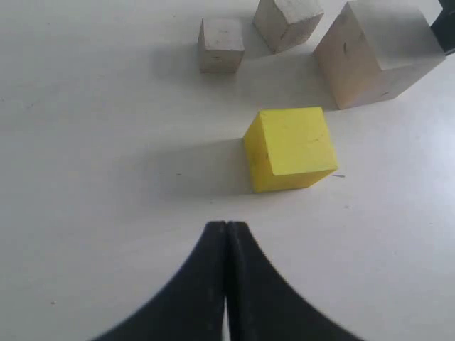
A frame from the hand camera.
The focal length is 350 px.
<question>Please report the distance between the lens and the slightly smaller wood cube at pixel (x=221, y=44). [meters]</question>
<answer>0.345 metres</answer>
<question>Jaw opening for the yellow cube at pixel (x=291, y=148) in meters?</question>
<answer>0.082 metres</answer>
<question>How wide is the slightly smaller wood cube at pixel (x=221, y=44), so I know how far to open the claw in meters?</question>
<answer>0.044 metres</answer>
<question>Give me the depth of the small wood cube at pixel (x=286, y=20). [meters]</question>
<answer>0.360 metres</answer>
<question>If I drew a straight line from the slightly smaller wood cube at pixel (x=221, y=44) to the large bare-wood cube at pixel (x=373, y=53), how long would it be in meters?</question>
<answer>0.142 metres</answer>
